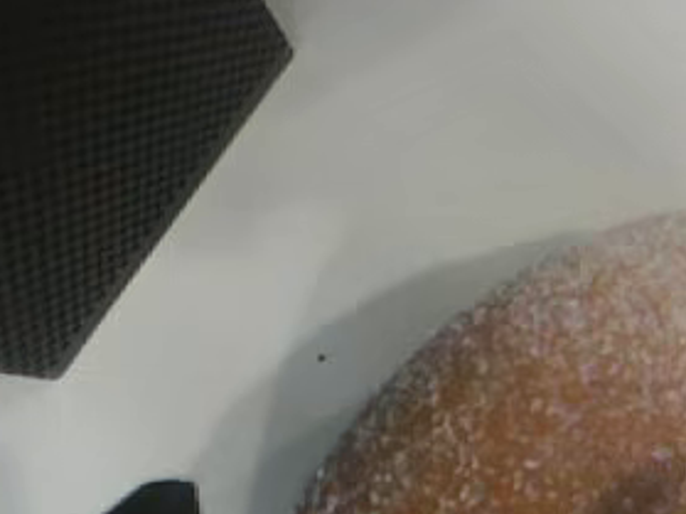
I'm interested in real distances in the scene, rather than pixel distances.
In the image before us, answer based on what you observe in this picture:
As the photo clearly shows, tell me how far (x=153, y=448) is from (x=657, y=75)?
108 mm

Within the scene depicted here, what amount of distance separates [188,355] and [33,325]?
2.9 centimetres

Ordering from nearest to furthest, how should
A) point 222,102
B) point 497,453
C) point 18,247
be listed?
point 497,453 → point 18,247 → point 222,102

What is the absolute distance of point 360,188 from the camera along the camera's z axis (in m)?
0.214

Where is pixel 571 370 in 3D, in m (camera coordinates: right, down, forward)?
(0.028, 0.014, 0.146)

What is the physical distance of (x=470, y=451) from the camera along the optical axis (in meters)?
0.144

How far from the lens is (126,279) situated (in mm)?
215

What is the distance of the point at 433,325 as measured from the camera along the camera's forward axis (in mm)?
208

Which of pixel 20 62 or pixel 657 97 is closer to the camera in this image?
pixel 20 62

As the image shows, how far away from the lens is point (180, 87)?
0.186 meters

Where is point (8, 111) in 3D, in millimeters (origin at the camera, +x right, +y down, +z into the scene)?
(-38, -17, 149)

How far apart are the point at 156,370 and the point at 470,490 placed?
0.085 m

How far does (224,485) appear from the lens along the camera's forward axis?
20.9 cm

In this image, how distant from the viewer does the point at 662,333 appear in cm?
15.1

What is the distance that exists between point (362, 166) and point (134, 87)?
0.172 feet

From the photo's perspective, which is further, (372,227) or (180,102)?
(372,227)

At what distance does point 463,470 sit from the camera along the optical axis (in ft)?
0.472

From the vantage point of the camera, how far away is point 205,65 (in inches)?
7.43

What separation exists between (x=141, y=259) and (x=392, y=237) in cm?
4.3

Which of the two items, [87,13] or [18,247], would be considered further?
[18,247]

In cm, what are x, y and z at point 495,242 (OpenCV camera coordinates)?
(2.6, -0.3, 20.9)

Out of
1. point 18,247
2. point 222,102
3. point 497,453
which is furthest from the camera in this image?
point 222,102

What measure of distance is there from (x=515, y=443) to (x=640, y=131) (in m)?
0.085
